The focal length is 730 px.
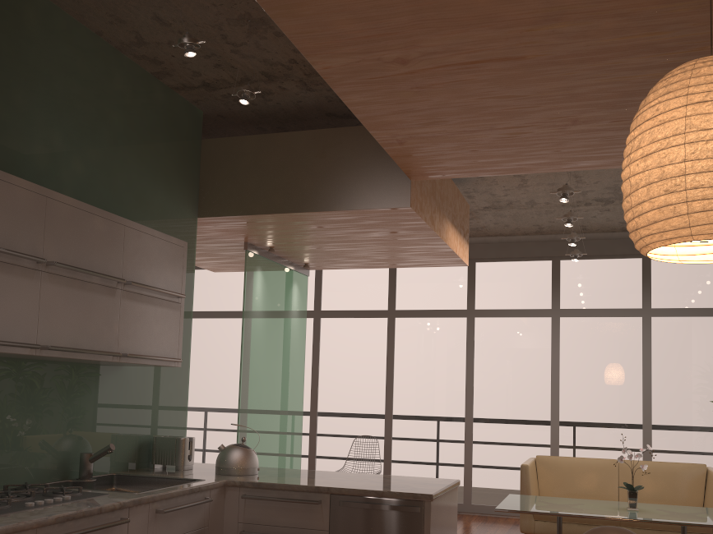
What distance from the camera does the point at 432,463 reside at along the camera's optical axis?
875 cm

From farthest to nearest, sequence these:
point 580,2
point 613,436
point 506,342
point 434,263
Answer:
point 506,342 → point 613,436 → point 434,263 → point 580,2

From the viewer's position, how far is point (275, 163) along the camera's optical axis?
5.11 m

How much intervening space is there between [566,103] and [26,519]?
2910 mm

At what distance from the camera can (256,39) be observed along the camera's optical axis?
4267mm

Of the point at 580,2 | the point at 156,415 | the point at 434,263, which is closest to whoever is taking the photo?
the point at 580,2

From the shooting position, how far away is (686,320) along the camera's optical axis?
8121mm

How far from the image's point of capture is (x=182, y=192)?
506 cm

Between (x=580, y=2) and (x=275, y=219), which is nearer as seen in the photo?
(x=580, y=2)

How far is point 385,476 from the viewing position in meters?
4.39

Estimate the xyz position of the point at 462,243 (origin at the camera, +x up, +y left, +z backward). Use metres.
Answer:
(0.21, -0.94, -6.47)

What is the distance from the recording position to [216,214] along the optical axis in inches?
204

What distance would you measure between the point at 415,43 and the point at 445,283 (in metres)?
6.30

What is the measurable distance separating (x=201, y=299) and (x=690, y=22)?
832 centimetres

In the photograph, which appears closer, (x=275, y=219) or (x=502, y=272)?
(x=275, y=219)

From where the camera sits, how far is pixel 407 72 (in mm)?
3214

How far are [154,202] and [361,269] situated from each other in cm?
496

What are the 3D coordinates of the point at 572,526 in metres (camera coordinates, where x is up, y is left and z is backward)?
(-2.36, -1.97, -6.40)

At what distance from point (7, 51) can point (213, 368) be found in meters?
6.74

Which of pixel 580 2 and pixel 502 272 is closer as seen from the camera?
pixel 580 2

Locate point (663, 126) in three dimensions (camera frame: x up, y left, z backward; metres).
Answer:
(0.31, -0.69, -1.64)

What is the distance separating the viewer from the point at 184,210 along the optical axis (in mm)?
5080

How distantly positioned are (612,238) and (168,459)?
606 centimetres
